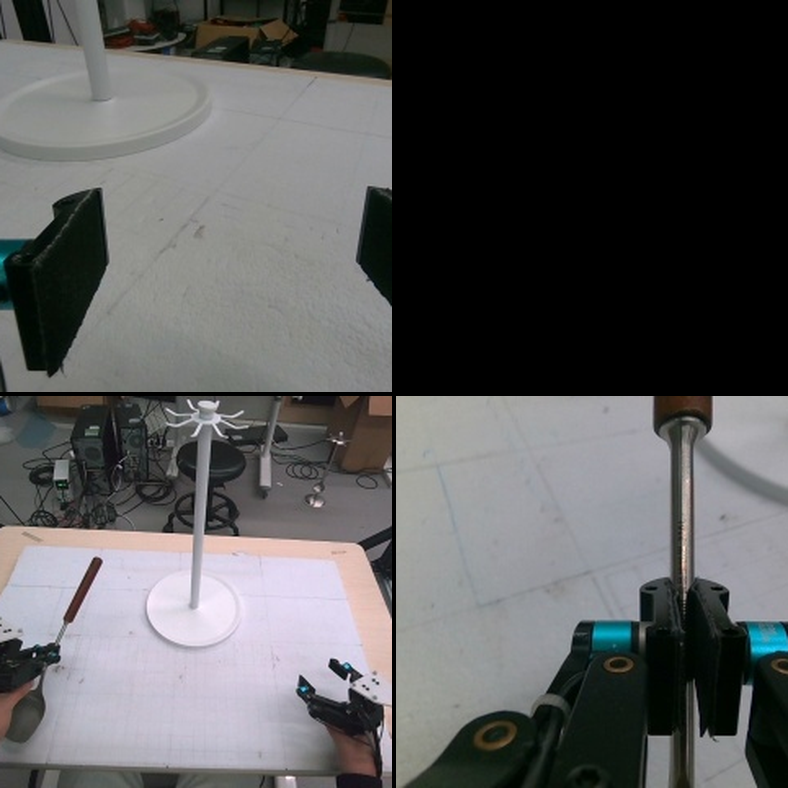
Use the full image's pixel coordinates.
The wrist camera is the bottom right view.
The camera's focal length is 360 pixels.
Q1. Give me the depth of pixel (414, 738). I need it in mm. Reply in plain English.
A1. Pixel (414, 738) sits 166 mm from the camera.

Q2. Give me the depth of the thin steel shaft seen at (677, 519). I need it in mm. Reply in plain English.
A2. The thin steel shaft seen at (677, 519) sits 95 mm from the camera.

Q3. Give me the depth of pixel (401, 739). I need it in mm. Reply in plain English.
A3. Pixel (401, 739) sits 166 mm from the camera.

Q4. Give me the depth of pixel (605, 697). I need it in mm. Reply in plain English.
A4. Pixel (605, 697) sits 62 mm from the camera.

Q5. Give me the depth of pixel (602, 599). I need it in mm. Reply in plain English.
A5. Pixel (602, 599) sits 205 mm from the camera.

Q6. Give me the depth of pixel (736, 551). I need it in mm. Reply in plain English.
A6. Pixel (736, 551) sits 224 mm from the camera.

